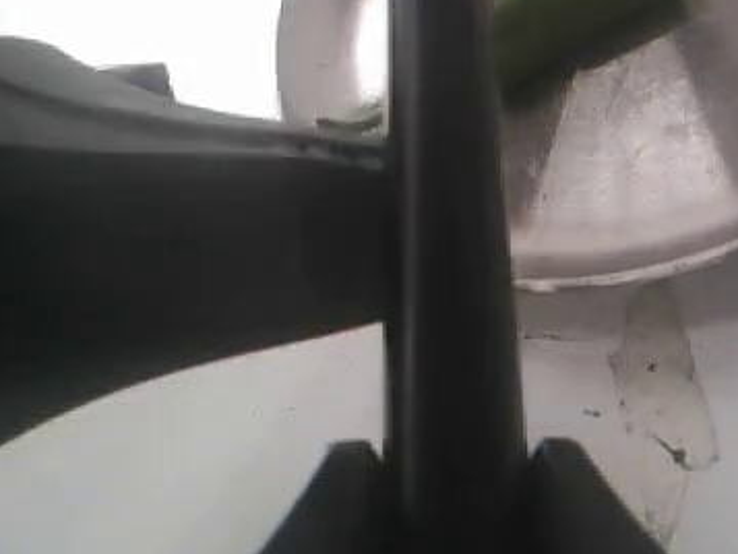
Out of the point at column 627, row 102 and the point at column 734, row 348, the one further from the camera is the point at column 627, row 102.
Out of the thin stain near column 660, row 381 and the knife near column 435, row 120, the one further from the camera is the thin stain.
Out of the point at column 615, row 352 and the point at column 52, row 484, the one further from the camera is the point at column 52, row 484.
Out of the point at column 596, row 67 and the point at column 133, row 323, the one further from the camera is the point at column 596, row 67.
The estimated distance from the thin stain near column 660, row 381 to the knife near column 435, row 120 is 0.15 m.
